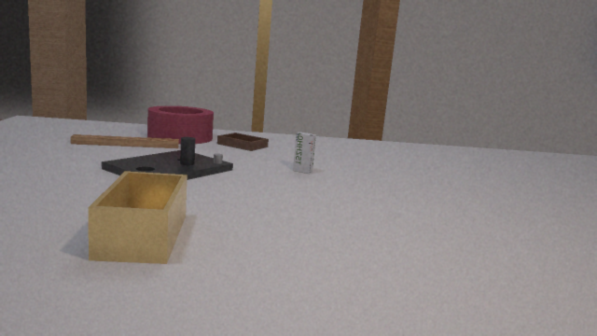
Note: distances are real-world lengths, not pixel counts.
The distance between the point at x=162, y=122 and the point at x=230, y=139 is 11 centimeters.
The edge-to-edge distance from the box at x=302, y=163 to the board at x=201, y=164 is 9 centimeters.
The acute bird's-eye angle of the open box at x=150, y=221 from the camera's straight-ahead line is 6 deg.
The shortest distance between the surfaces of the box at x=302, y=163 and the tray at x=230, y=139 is 12 centimeters.
